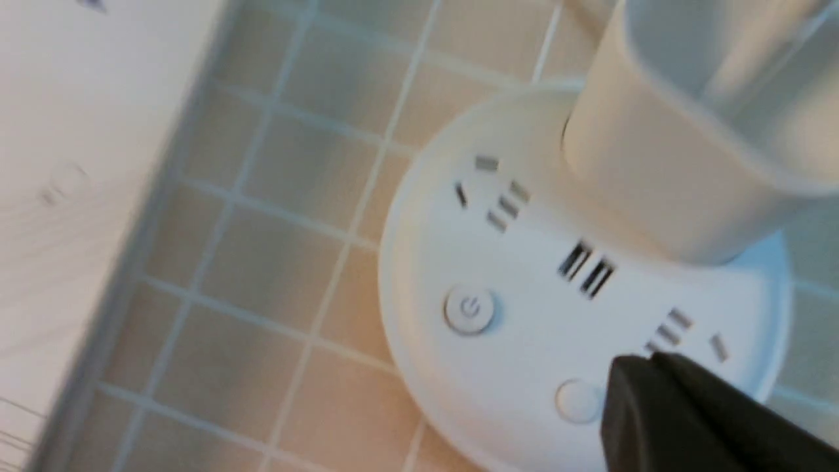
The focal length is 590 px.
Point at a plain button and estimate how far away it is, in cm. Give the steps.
Pixel: (577, 399)
Edge pixels: (569, 421), (587, 383)
Apparent size = √((587 - 569)² + (421 - 383)²) = 42 px
Physical size ≈ 1.2 cm
Depth = focal length · physical size / apparent size = 590 · 1.2 / 42 = 16.9 cm
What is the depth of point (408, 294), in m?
0.183
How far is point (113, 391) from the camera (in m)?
0.209
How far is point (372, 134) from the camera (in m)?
0.230
